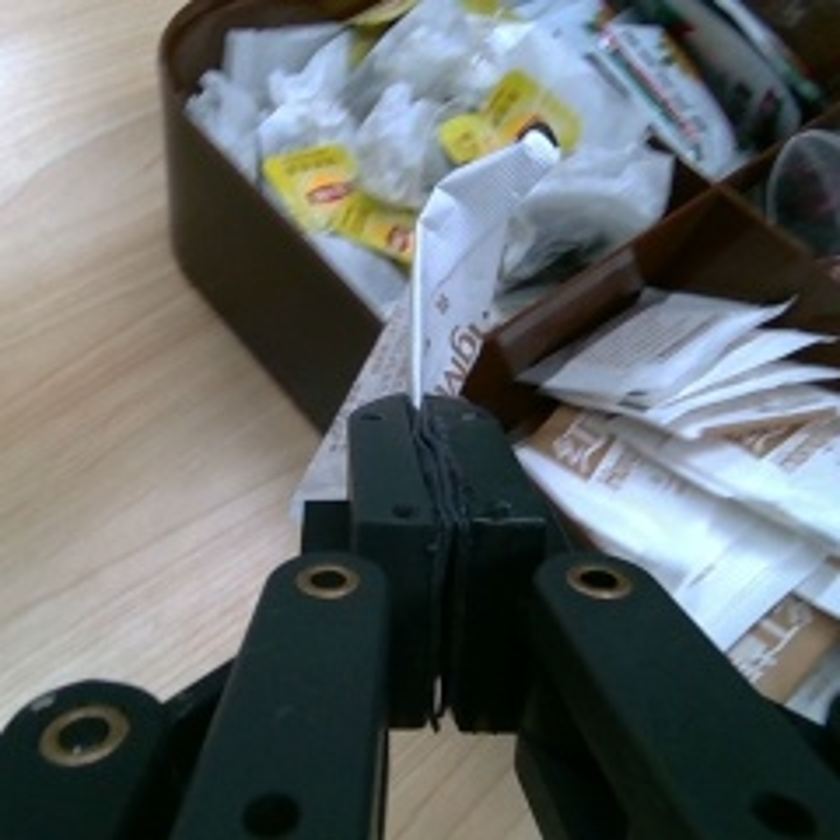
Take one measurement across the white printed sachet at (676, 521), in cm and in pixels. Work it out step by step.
True size ≈ 6.9 cm
Edges: (551, 418), (775, 603)
Apparent size = √((775 − 551)² + (603 − 418)²) = 291 px
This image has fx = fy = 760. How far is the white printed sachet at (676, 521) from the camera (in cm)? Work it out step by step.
Depth = focal length × true size ÷ apparent size = 760 × 6.9 ÷ 291 = 18.0 cm
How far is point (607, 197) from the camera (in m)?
0.206
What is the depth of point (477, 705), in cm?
8.2
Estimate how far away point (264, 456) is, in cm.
21.4
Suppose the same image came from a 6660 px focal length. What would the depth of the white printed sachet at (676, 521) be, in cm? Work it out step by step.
Depth = focal length × true size ÷ apparent size = 6660 × 6.9 ÷ 291 = 157.9 cm
